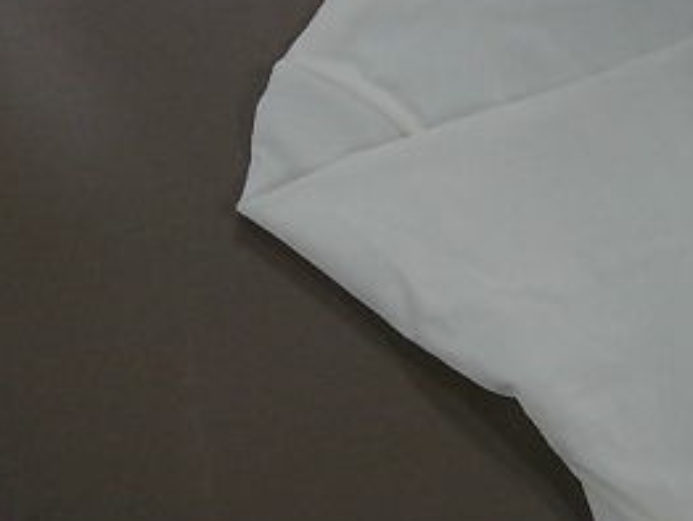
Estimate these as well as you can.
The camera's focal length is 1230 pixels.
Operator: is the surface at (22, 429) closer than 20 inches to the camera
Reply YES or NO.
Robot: YES.
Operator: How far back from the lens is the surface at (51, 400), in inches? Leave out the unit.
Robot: 14.7
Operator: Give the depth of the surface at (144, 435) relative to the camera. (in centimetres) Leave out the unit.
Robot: 37.1
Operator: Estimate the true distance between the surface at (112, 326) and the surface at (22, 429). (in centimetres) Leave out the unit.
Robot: 4.0
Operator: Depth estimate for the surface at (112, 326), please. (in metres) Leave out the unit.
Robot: 0.382
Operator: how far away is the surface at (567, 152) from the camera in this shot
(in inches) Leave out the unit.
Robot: 16.0
